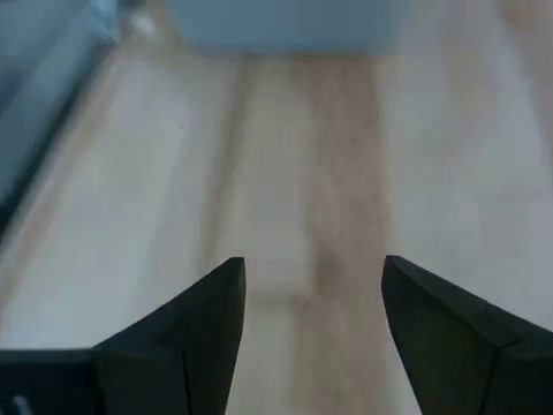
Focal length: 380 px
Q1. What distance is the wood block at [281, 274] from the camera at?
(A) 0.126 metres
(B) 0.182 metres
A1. B

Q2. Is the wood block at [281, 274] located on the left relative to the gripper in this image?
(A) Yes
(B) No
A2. A

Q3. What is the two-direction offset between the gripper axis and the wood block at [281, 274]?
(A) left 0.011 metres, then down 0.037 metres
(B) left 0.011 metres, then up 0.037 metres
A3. A

